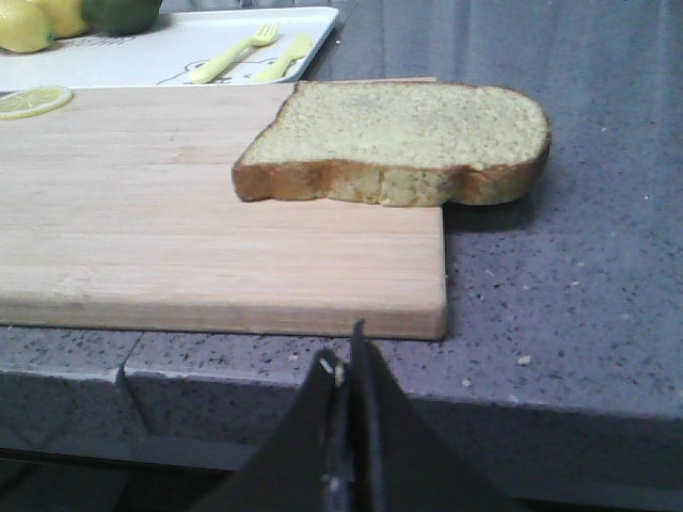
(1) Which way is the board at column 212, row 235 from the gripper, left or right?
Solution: left
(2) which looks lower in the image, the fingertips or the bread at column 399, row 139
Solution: the fingertips
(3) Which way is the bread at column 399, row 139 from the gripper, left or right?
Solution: right
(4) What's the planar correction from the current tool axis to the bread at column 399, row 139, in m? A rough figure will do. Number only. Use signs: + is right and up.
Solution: [0.03, 0.03]
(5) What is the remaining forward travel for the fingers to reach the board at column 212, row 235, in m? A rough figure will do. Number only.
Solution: 0.12
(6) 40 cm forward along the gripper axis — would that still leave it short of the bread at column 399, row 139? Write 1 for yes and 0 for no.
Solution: 0
